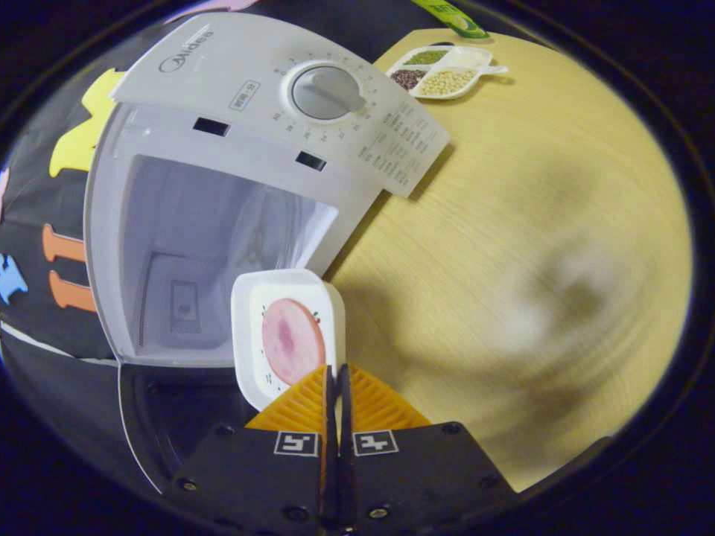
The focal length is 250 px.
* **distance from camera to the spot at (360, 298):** 25.3 cm
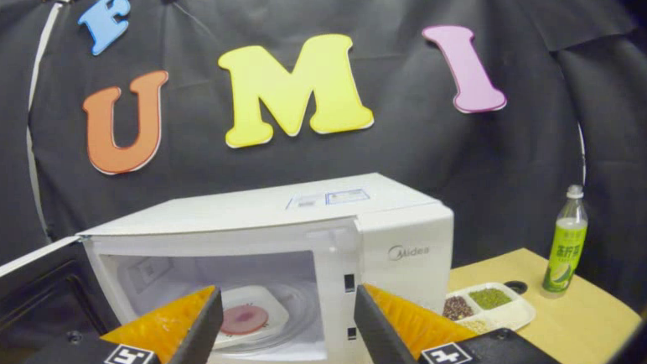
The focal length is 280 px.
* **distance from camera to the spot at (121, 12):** 54.7 cm
